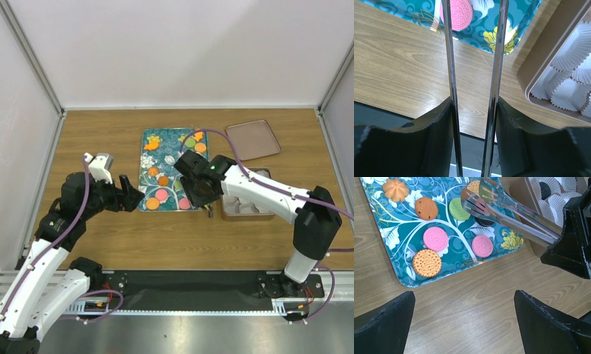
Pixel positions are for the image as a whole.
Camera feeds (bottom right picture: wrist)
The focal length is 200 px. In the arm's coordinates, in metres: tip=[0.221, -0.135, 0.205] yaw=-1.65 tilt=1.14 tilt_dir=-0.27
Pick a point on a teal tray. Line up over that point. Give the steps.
Teal tray: at (403, 219)
Where the gripper would land: (420, 307)
Gap right in the picture ≈ -0.036 m
Gap up in the picture ≈ 0.148 m
Picture right, in the arm's axes = (cos(yaw), sin(yaw)) = (cos(-1.65), sin(-1.65)) = (-0.079, -0.997)
Picture up, in the arm's axes = (-sin(yaw), cos(yaw)) = (0.997, -0.079)
Move = gap right × picture right + gap up × picture up = -0.036 × (-0.079, -0.997) + 0.148 × (0.997, -0.079) = (0.150, 0.024) m
Target = tip + move = (0.221, -0.135) + (0.150, 0.024) = (0.371, -0.111) m
Distance to move = √(0.150² + 0.024²) = 0.152 m
Lined up before moving (within 0.02 m)? 0.152 ≥ 0.02, so no
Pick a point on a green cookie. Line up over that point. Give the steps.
Green cookie: at (459, 208)
Where the gripper would land: (420, 307)
Gap right in the picture ≈ 0.063 m
Gap up in the picture ≈ 0.187 m
Picture right, in the arm's axes = (cos(yaw), sin(yaw)) = (cos(-1.65), sin(-1.65)) = (-0.079, -0.997)
Picture up, in the arm's axes = (-sin(yaw), cos(yaw)) = (0.997, -0.079)
Move = gap right × picture right + gap up × picture up = 0.063 × (-0.079, -0.997) + 0.187 × (0.997, -0.079) = (0.181, -0.078) m
Target = tip + move = (0.221, -0.135) + (0.181, -0.078) = (0.402, -0.213) m
Distance to move = √(0.181² + (-0.078)²) = 0.197 m
Lined up before moving (within 0.02 m)? 0.197 ≥ 0.02, so no
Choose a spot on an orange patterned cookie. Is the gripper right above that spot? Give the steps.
Orange patterned cookie: at (426, 263)
Where the gripper would land: (420, 307)
Gap right in the picture ≈ 0.005 m
Gap up in the picture ≈ 0.072 m
Picture right, in the arm's axes = (cos(yaw), sin(yaw)) = (cos(-1.65), sin(-1.65)) = (-0.079, -0.997)
Picture up, in the arm's axes = (-sin(yaw), cos(yaw)) = (0.997, -0.079)
Move = gap right × picture right + gap up × picture up = 0.005 × (-0.079, -0.997) + 0.072 × (0.997, -0.079) = (0.071, -0.011) m
Target = tip + move = (0.221, -0.135) + (0.071, -0.011) = (0.292, -0.146) m
Distance to move = √(0.071² + (-0.011)²) = 0.072 m
Lined up (within 0.02 m)? 0.072 ≥ 0.02, so no
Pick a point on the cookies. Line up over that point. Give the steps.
Cookies: at (436, 238)
Where the gripper would land: (420, 307)
Gap right in the picture ≈ 0.021 m
Gap up in the picture ≈ 0.119 m
Picture right, in the arm's axes = (cos(yaw), sin(yaw)) = (cos(-1.65), sin(-1.65)) = (-0.079, -0.997)
Picture up, in the arm's axes = (-sin(yaw), cos(yaw)) = (0.997, -0.079)
Move = gap right × picture right + gap up × picture up = 0.021 × (-0.079, -0.997) + 0.119 × (0.997, -0.079) = (0.117, -0.030) m
Target = tip + move = (0.221, -0.135) + (0.117, -0.030) = (0.338, -0.165) m
Distance to move = √(0.117² + (-0.030)²) = 0.121 m
Lined up before moving (within 0.02 m)? 0.121 ≥ 0.02, so no
